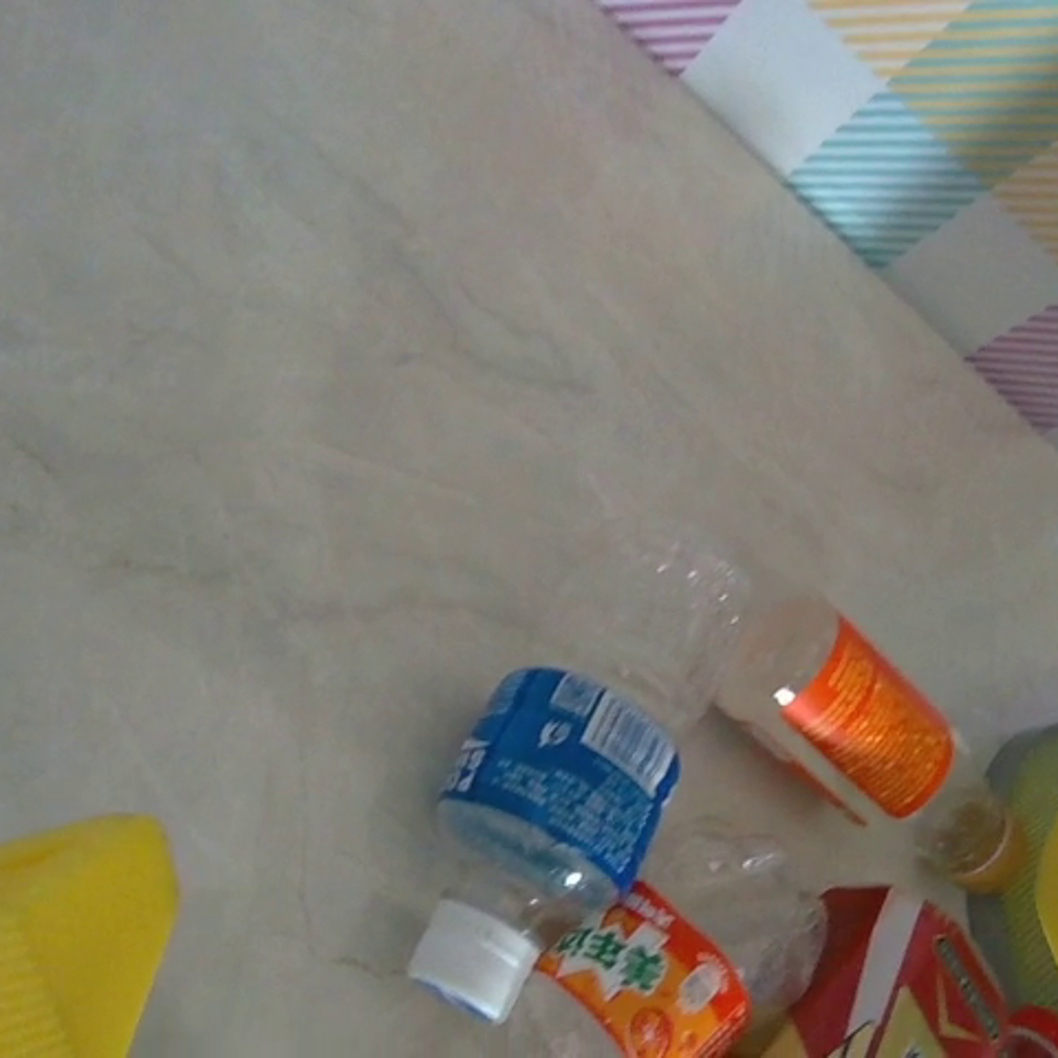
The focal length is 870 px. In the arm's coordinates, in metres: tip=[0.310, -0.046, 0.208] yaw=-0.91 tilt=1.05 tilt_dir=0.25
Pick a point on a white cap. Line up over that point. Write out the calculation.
White cap: at (468, 964)
Where the gripper would land: (206, 924)
Offset right in the picture ≈ 0.057 m
Offset up in the picture ≈ -0.009 m
Picture right, in the arm's axes = (cos(yaw), sin(yaw)) = (cos(-0.91), sin(-0.91)) = (0.614, -0.790)
Picture up, in the arm's axes = (-sin(yaw), cos(yaw)) = (0.790, 0.614)
Move = offset right × picture right + offset up × picture up = 0.057 × (0.614, -0.790) + (-0.009) × (0.790, 0.614) = (0.028, -0.051) m
Target = tip + move = (0.310, -0.046) + (0.028, -0.051) = (0.338, -0.097) m
Distance to move = √(0.028² + (-0.051)²) = 0.058 m
Lined up already (within 0.02 m)? 0.058 ≥ 0.02, so no
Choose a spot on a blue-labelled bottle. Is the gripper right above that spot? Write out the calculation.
Blue-labelled bottle: at (554, 770)
Where the gripper would land: (206, 924)
Offset right in the picture ≈ 0.071 m
Offset up in the picture ≈ 0.039 m
Picture right, in the arm's axes = (cos(yaw), sin(yaw)) = (cos(-0.91), sin(-0.91)) = (0.614, -0.790)
Picture up, in the arm's axes = (-sin(yaw), cos(yaw)) = (0.790, 0.614)
Move = offset right × picture right + offset up × picture up = 0.071 × (0.614, -0.790) + 0.039 × (0.790, 0.614) = (0.074, -0.032) m
Target = tip + move = (0.310, -0.046) + (0.074, -0.032) = (0.384, -0.078) m
Distance to move = √(0.074² + (-0.032)²) = 0.081 m
Lined up (within 0.02 m)? 0.081 ≥ 0.02, so no
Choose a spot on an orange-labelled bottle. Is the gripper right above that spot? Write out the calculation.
Orange-labelled bottle: at (854, 715)
Where the gripper would land: (206, 924)
Offset right in the picture ≈ 0.195 m
Offset up in the picture ≈ 0.070 m
Picture right, in the arm's axes = (cos(yaw), sin(yaw)) = (cos(-0.91), sin(-0.91)) = (0.614, -0.790)
Picture up, in the arm's axes = (-sin(yaw), cos(yaw)) = (0.790, 0.614)
Move = offset right × picture right + offset up × picture up = 0.195 × (0.614, -0.790) + 0.070 × (0.790, 0.614) = (0.175, -0.111) m
Target = tip + move = (0.310, -0.046) + (0.175, -0.111) = (0.485, -0.157) m
Distance to move = √(0.175² + (-0.111)²) = 0.207 m
Lined up (within 0.02 m)? 0.207 ≥ 0.02, so no
